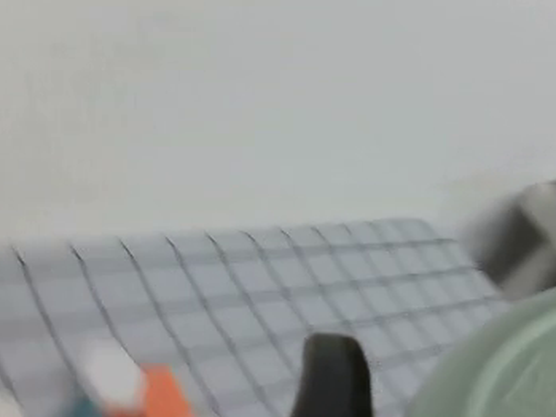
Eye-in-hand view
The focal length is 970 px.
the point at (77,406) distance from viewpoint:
45 cm.
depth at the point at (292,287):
82 cm.
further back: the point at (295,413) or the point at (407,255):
The point at (407,255).
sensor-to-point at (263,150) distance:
74 cm.
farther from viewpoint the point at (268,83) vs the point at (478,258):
The point at (478,258).
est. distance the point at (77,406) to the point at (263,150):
33 cm.
